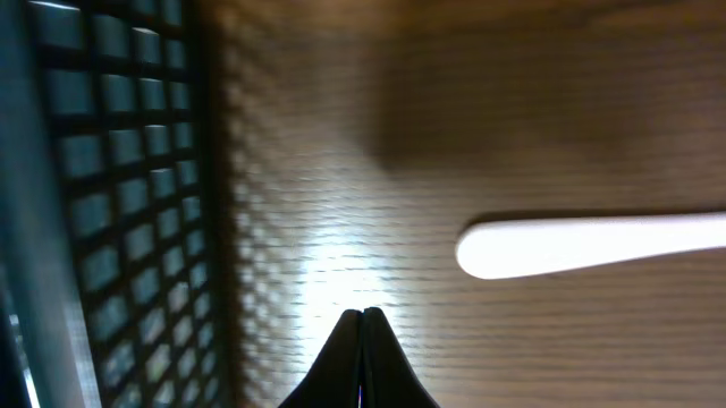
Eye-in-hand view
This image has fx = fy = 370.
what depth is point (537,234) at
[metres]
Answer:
0.140 m
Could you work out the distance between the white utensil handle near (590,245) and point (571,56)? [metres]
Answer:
0.070 m
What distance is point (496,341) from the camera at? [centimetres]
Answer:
15.5 cm
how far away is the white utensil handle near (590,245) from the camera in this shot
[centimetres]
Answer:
14.0 cm
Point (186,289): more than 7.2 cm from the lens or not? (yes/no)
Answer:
yes
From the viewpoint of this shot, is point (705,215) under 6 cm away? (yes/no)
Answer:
no
